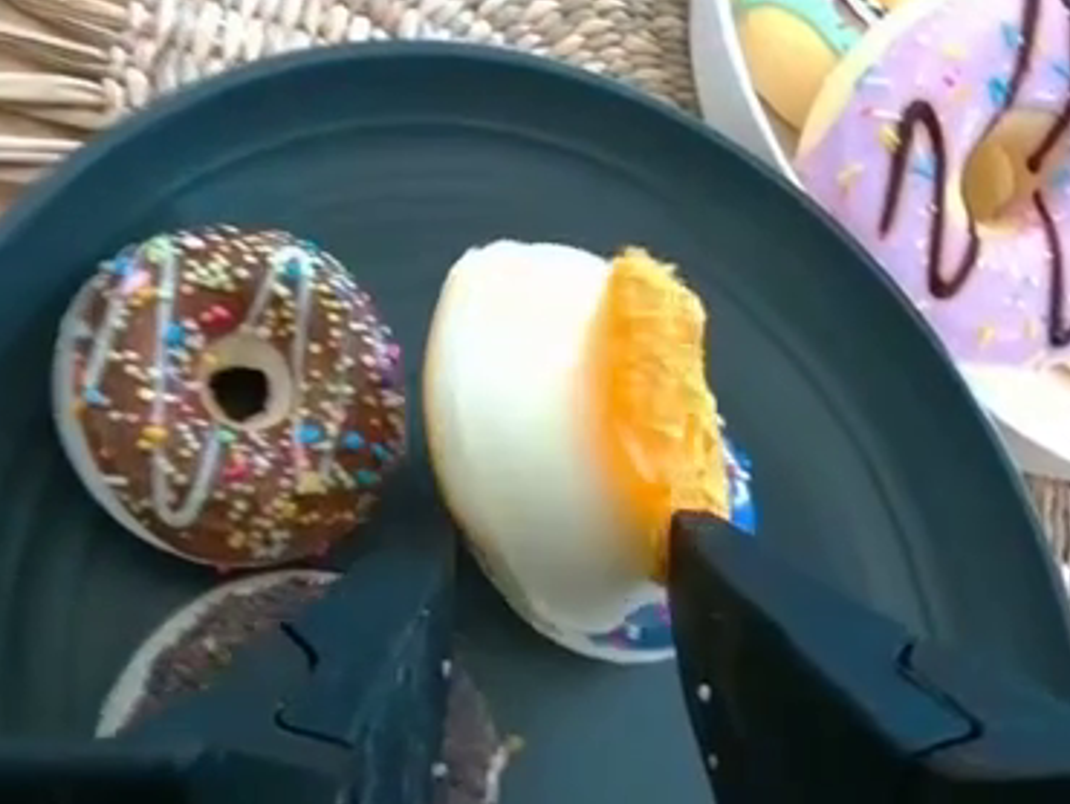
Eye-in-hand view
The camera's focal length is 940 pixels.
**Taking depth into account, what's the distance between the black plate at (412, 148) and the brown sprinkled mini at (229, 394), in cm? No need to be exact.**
6 centimetres

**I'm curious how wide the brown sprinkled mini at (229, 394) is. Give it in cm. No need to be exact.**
5 centimetres

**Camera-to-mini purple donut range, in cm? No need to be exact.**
19 centimetres

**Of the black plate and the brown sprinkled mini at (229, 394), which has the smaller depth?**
The brown sprinkled mini

